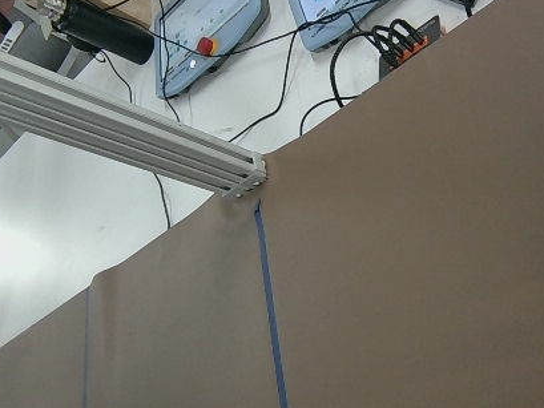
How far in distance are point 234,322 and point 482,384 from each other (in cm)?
31.5

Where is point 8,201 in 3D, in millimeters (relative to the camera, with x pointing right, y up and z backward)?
(-691, 9, -1685)

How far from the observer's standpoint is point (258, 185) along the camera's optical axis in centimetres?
73.7

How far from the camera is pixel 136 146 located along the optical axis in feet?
2.093

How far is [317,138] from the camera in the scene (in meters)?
0.685

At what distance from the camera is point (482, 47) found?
0.546 metres

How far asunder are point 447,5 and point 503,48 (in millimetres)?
220

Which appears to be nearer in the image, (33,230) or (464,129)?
(464,129)

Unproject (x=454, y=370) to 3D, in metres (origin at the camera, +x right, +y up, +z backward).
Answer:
(0.147, -0.134, -0.495)

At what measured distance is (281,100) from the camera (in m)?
0.922

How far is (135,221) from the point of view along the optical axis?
1160mm

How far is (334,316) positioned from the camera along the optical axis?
1.984 ft

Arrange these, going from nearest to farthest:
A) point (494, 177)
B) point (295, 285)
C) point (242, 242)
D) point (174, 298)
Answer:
point (494, 177)
point (295, 285)
point (242, 242)
point (174, 298)

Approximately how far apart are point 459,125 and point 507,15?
10.9 centimetres

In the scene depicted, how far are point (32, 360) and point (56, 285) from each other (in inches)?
10.71

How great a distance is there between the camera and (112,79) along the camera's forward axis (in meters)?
1.402

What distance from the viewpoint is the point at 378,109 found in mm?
625

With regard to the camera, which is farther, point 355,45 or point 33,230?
point 33,230

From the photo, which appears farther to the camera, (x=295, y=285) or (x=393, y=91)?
(x=295, y=285)

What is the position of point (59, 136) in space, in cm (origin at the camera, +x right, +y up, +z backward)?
(-20.4, 6.6, -60.6)

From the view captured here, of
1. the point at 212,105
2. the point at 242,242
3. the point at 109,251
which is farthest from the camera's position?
the point at 109,251

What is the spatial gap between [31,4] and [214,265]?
78.8 cm

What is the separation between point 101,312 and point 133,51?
1.904ft
